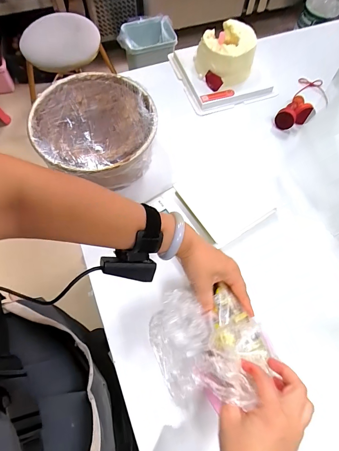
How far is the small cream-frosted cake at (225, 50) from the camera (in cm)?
63.3
